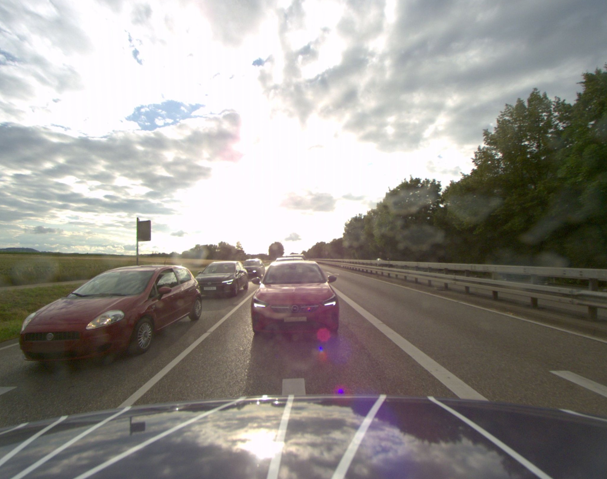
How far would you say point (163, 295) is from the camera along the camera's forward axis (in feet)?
18.1

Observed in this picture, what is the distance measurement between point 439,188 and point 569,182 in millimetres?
25785

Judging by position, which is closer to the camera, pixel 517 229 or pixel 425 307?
pixel 425 307

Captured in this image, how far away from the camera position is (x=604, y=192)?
13778 mm

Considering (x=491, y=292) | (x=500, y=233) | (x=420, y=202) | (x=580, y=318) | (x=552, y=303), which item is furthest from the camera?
(x=420, y=202)

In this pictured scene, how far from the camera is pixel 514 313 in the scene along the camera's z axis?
277 inches

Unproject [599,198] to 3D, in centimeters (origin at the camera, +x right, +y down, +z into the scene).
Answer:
(1448, -195, 1424)

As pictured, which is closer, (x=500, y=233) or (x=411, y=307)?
(x=411, y=307)

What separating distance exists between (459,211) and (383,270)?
36.2 ft

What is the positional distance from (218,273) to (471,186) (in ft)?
70.9

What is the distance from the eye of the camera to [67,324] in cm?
368

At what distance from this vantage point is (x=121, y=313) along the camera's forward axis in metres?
4.10

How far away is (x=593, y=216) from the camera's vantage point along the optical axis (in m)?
15.5

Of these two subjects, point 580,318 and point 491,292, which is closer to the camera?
point 580,318

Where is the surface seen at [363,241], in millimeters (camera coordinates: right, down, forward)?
(14607, 814, 67990)

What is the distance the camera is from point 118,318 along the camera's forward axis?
13.0 ft

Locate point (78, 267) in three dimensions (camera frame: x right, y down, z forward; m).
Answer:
(-17.65, 2.22, 20.35)

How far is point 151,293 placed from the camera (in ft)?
17.8

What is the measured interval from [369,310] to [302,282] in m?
2.57

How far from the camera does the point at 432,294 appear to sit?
10.6m

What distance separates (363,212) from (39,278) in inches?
2627

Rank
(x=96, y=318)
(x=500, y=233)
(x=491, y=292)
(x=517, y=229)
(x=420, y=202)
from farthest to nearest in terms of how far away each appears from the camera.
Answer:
(x=420, y=202)
(x=500, y=233)
(x=517, y=229)
(x=491, y=292)
(x=96, y=318)

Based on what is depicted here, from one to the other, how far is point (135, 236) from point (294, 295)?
1105cm
